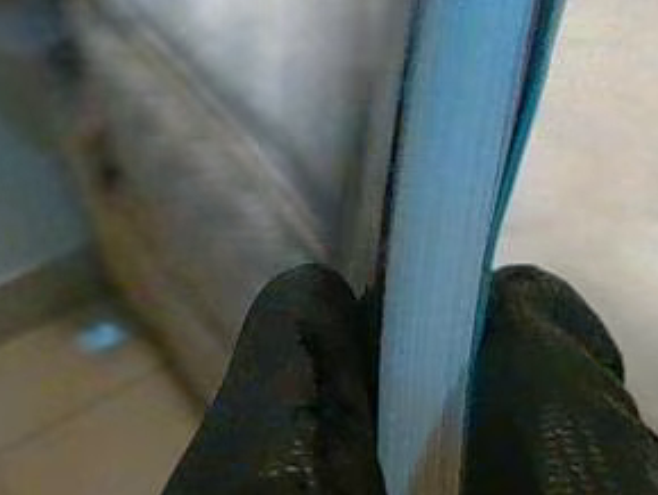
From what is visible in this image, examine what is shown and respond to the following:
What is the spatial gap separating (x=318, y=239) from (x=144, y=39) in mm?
273

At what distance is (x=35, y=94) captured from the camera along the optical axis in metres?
0.949

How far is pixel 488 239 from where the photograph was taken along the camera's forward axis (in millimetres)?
73

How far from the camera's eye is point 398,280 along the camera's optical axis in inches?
2.91

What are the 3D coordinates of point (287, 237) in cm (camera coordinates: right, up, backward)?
(-2.5, 0.6, -55.6)

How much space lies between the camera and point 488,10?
0.067 metres

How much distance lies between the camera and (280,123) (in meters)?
0.540

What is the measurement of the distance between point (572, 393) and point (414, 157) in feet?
0.072

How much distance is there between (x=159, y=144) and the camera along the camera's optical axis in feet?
2.417

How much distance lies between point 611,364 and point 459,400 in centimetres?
1.5

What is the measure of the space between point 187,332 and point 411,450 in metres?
0.869

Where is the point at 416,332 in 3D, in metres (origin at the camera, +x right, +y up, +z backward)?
(0.007, -0.007, -0.075)

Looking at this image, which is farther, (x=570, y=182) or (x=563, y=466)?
(x=570, y=182)

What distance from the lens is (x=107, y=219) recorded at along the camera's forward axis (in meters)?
1.041

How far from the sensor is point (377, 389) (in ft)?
0.258

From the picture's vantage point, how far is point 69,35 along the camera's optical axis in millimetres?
871

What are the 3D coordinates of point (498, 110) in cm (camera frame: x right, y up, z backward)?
(1.3, 1.0, -6.9)

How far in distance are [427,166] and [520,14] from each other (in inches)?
0.52
